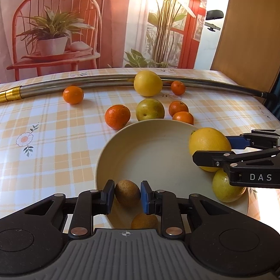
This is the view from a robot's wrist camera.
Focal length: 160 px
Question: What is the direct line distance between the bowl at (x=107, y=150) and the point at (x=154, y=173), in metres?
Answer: Estimated: 0.064 metres.

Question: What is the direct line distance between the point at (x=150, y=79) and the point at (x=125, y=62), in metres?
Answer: Estimated: 0.490 metres.

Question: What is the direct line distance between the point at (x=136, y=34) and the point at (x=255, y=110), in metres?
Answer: Estimated: 0.573 metres.

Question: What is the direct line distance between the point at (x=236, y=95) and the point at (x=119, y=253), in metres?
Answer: Estimated: 0.552 metres.

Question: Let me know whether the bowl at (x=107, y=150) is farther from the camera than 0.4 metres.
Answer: No

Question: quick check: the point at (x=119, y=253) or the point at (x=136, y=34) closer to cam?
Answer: That's the point at (x=119, y=253).

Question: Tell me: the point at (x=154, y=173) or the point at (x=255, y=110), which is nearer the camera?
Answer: The point at (x=154, y=173) is in front.

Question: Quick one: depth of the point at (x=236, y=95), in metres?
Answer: 0.450 metres.

